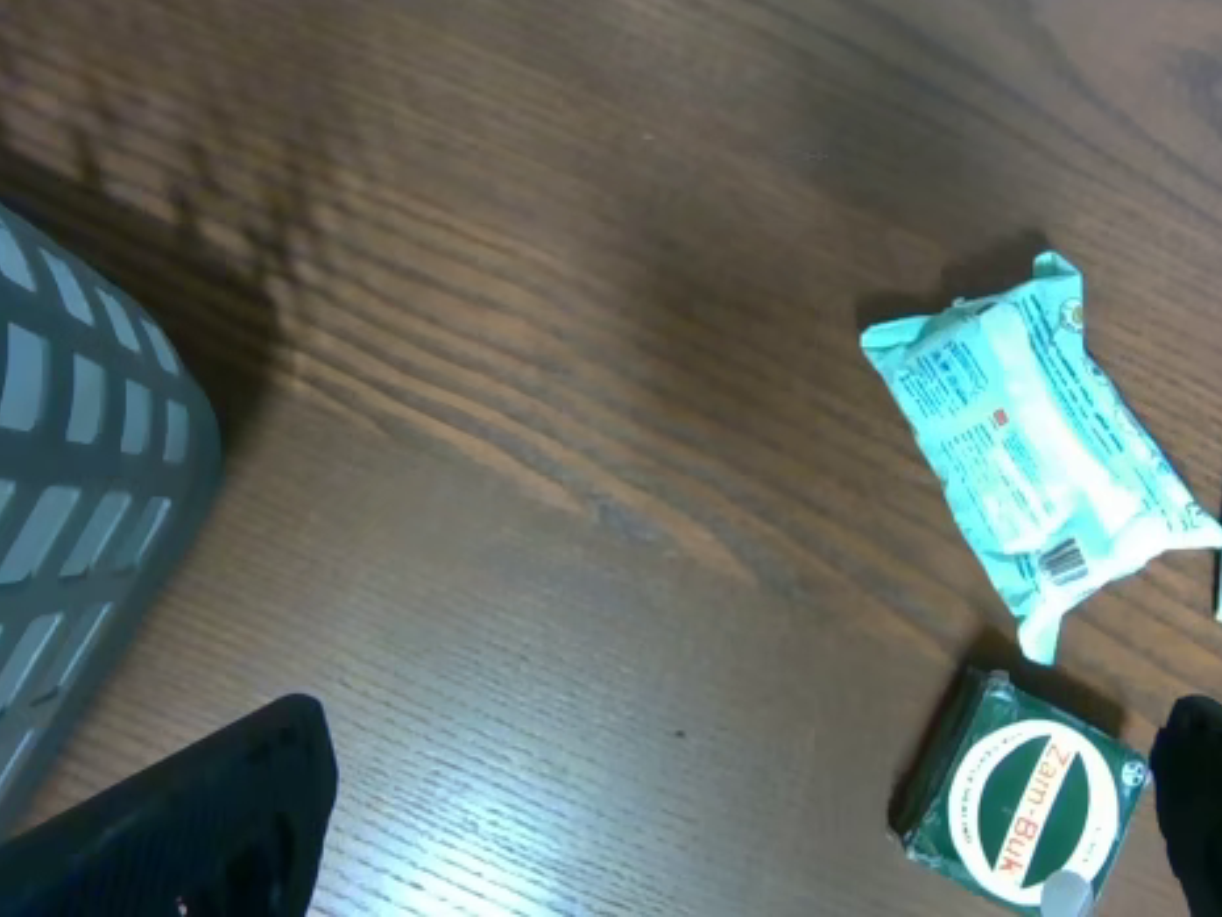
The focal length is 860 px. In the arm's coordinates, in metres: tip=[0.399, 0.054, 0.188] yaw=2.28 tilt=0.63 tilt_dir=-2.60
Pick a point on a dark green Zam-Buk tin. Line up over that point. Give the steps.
Dark green Zam-Buk tin: at (1013, 810)
Spot straight below the gripper: (663, 639)
Offset right in the image: about 0.110 m
Offset up in the image: about -0.050 m
Image right, in the arm's axes = (cos(yaw), sin(yaw)) = (cos(2.28), sin(2.28)) = (-0.651, 0.759)
Image up, in the arm's axes = (-sin(yaw), cos(yaw)) = (-0.759, -0.651)
Move = offset right * image right + offset up * image up = 0.110 * (-0.651, 0.759) + (-0.050) * (-0.759, -0.651) = (-0.034, 0.116) m
Goal = tip + move = (0.399, 0.054) + (-0.034, 0.116) = (0.365, 0.170) m
Length of the move = sqrt((-0.034)^2 + 0.116^2) = 0.121 m
Lined up before moving (within 0.02 m)? 0.121 >= 0.02, so no
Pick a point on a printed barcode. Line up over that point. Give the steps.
Printed barcode: at (1060, 563)
Spot straight below the gripper: (663, 639)
Offset right in the image: about 0.124 m
Offset up in the image: about 0.027 m
Image right, in the arm's axes = (cos(yaw), sin(yaw)) = (cos(2.28), sin(2.28)) = (-0.651, 0.759)
Image up, in the arm's axes = (-sin(yaw), cos(yaw)) = (-0.759, -0.651)
Move = offset right * image right + offset up * image up = 0.124 * (-0.651, 0.759) + 0.027 * (-0.759, -0.651) = (-0.101, 0.077) m
Goal = tip + move = (0.399, 0.054) + (-0.101, 0.077) = (0.298, 0.131) m
Length of the move = sqrt((-0.101)^2 + 0.077^2) = 0.127 m
Lined up before moving (within 0.02 m)? 0.127 >= 0.02, so no
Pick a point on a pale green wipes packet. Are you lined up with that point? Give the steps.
Pale green wipes packet: at (1073, 505)
Spot straight below the gripper: (663, 639)
Offset right in the image: about 0.128 m
Offset up in the image: about 0.045 m
Image right, in the arm's axes = (cos(yaw), sin(yaw)) = (cos(2.28), sin(2.28)) = (-0.651, 0.759)
Image up, in the arm's axes = (-sin(yaw), cos(yaw)) = (-0.759, -0.651)
Move = offset right * image right + offset up * image up = 0.128 * (-0.651, 0.759) + 0.045 * (-0.759, -0.651) = (-0.117, 0.068) m
Goal = tip + move = (0.399, 0.054) + (-0.117, 0.068) = (0.282, 0.122) m
Length of the move = sqrt((-0.117)^2 + 0.068^2) = 0.135 m
Lined up (within 0.02 m)? 0.135 >= 0.02, so no
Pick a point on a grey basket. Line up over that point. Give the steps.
Grey basket: at (56, 455)
Spot straight below the gripper: (663, 639)
Offset right in the image: about -0.134 m
Offset up in the image: about 0.044 m
Image right, in the arm's axes = (cos(yaw), sin(yaw)) = (cos(2.28), sin(2.28)) = (-0.651, 0.759)
Image up, in the arm's axes = (-sin(yaw), cos(yaw)) = (-0.759, -0.651)
Move = offset right * image right + offset up * image up = -0.134 * (-0.651, 0.759) + 0.044 * (-0.759, -0.651) = (0.054, -0.130) m
Goal = tip + move = (0.399, 0.054) + (0.054, -0.130) = (0.453, -0.076) m
Length of the move = sqrt(0.054^2 + (-0.130)^2) = 0.141 m
Lined up before moving (within 0.02 m)? 0.141 >= 0.02, so no
